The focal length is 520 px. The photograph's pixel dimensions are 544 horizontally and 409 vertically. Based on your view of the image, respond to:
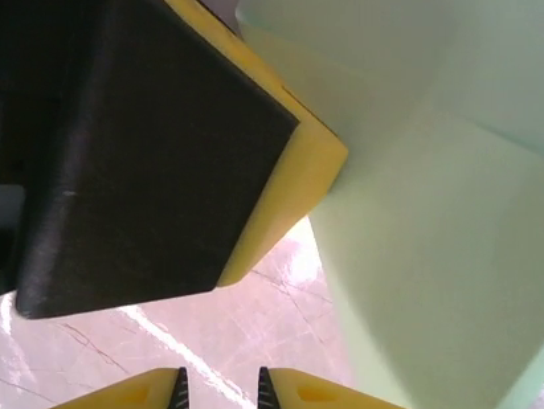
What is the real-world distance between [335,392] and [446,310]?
5.0cm

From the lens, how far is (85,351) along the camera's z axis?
18.6cm

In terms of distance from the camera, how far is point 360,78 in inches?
4.54

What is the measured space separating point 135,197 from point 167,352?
0.101 meters

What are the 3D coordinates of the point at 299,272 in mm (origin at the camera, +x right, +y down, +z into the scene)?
(7, 17, 135)

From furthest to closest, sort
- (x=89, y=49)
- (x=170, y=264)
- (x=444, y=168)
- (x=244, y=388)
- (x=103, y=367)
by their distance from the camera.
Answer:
(x=103, y=367), (x=244, y=388), (x=444, y=168), (x=170, y=264), (x=89, y=49)

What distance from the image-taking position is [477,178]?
11.0 cm

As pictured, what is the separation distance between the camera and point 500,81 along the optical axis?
0.104 metres

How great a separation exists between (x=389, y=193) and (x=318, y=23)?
4.1 centimetres

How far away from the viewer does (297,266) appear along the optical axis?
0.135 m

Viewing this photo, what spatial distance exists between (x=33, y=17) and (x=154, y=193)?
3.0 cm

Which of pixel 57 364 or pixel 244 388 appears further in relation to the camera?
pixel 57 364

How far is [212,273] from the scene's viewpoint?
94 mm

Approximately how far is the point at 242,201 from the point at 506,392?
7.6 cm

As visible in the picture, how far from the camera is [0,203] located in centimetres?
7.9

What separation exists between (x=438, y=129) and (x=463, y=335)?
0.046 m

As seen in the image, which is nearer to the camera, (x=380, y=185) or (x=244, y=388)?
(x=380, y=185)

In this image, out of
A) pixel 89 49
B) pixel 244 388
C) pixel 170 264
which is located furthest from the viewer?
pixel 244 388

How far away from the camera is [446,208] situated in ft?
0.375

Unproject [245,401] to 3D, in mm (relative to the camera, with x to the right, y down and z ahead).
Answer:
(-8, 59, 156)

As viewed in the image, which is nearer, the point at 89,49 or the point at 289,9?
the point at 89,49

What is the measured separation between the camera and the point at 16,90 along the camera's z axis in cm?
6.8

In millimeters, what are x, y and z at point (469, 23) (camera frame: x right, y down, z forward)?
(37, -35, 103)
